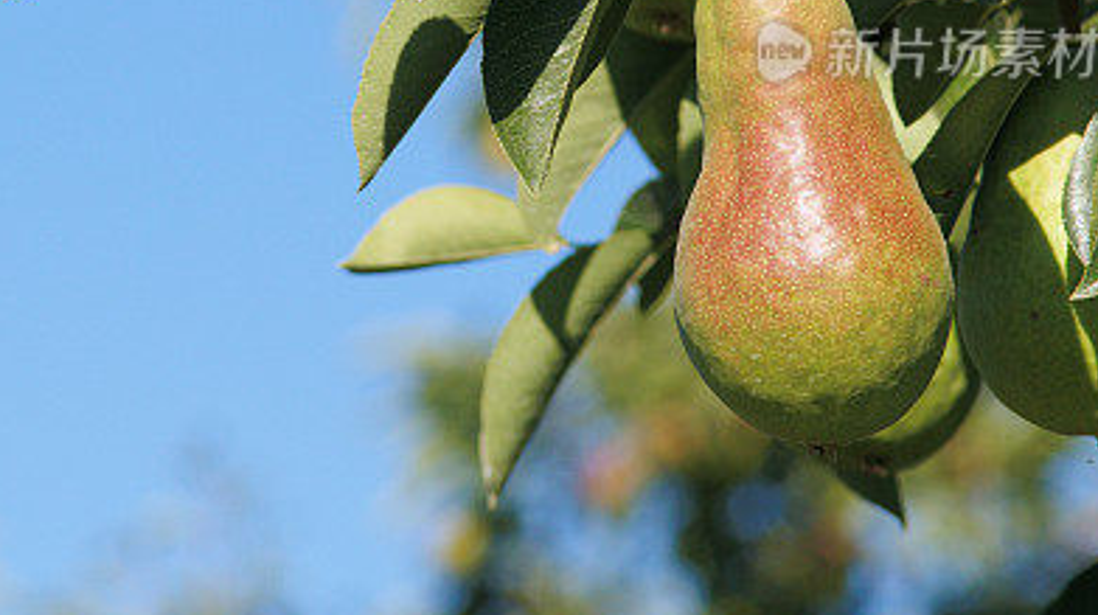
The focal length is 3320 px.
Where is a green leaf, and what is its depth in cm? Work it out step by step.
Pixel: (563, 332)
Endpoints: (487, 492), (655, 189)
Apparent size = √((655 - 487)² + (492 - 189)²) = 346 px
Actual size ≈ 7.5 cm
Distance from the camera = focal length × actual size / apparent size = 3320 × 7.5 / 346 = 72.0 cm
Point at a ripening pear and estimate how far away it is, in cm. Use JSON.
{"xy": [798, 209], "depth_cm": 55.4}
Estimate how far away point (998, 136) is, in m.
0.623
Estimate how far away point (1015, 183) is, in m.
0.612
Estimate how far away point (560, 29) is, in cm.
57.5
